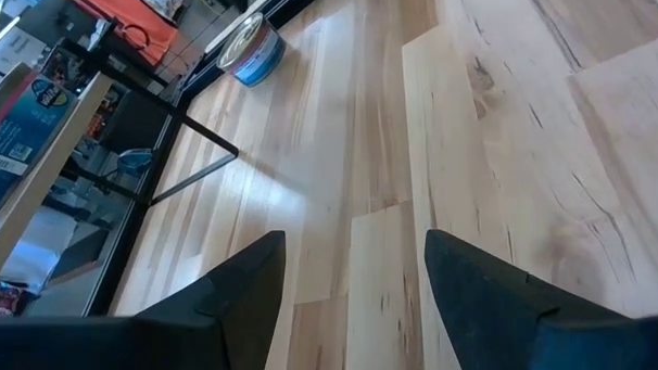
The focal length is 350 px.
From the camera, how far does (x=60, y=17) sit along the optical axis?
3.691 metres

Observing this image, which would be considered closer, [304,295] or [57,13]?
[304,295]

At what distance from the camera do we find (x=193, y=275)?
0.326m

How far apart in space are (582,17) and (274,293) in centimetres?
21.4

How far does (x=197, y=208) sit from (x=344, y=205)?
0.220 metres

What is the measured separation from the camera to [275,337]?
22.2 cm

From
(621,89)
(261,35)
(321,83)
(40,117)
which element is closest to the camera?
(621,89)

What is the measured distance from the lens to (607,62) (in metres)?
0.166

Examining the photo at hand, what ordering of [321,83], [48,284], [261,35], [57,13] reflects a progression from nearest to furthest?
[321,83], [261,35], [57,13], [48,284]

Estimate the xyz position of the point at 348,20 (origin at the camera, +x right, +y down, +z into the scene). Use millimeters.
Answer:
(20, -175, 371)

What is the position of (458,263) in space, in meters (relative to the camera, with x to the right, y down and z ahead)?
(0.031, 0.019, 0.084)

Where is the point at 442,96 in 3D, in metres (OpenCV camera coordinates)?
(0.074, -0.058, 0.228)

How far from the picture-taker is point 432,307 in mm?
165

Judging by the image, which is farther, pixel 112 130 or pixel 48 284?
pixel 48 284

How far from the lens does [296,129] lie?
331 millimetres

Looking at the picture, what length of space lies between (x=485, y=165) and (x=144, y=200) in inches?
18.46

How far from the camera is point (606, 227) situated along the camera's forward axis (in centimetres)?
13.5

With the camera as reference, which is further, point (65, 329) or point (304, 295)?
point (304, 295)

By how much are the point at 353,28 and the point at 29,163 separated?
0.297 m

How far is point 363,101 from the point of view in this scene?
283 millimetres

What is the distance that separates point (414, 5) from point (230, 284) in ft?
1.001

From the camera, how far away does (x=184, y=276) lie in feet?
1.108

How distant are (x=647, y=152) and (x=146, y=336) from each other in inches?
7.09
